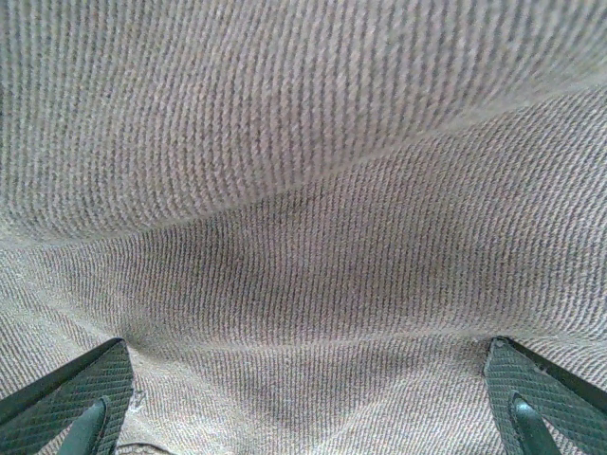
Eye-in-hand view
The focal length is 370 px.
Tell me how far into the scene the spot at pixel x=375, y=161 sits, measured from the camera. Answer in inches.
Maybe 2.9 inches.
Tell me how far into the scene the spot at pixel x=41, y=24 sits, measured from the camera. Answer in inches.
Maybe 2.0 inches.
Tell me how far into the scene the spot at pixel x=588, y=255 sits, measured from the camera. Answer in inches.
Maybe 3.0 inches.
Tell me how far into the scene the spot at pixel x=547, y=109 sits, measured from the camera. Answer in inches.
Maybe 2.5 inches.
